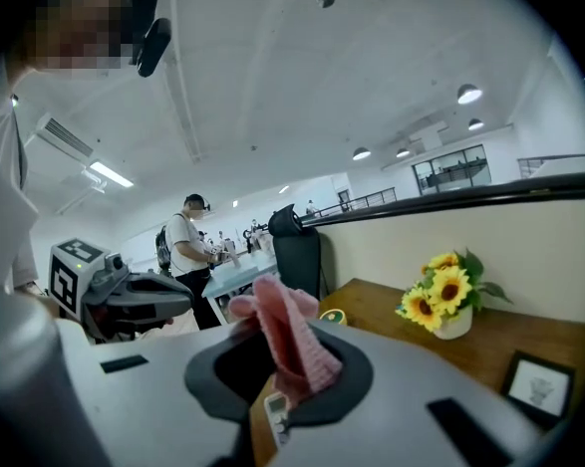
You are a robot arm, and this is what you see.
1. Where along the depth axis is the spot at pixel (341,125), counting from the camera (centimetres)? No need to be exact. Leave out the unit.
383
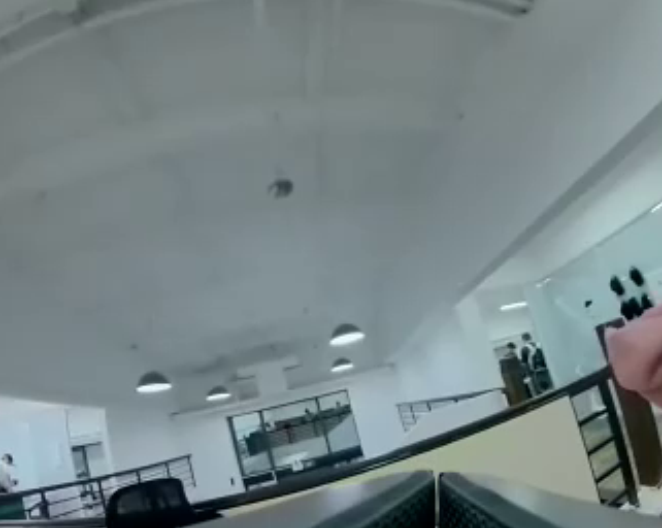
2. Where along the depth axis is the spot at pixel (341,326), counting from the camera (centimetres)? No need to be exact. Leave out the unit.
473
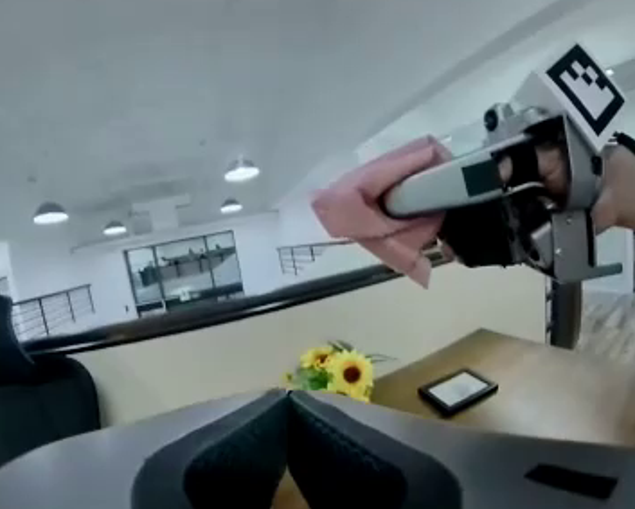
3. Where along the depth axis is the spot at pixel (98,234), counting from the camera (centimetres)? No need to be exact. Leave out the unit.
491
